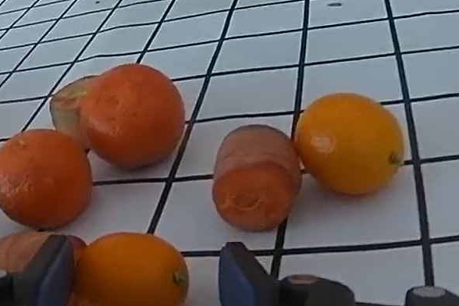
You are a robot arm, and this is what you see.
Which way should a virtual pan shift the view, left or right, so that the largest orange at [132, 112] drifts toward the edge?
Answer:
right
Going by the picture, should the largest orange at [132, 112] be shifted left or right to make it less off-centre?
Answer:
right
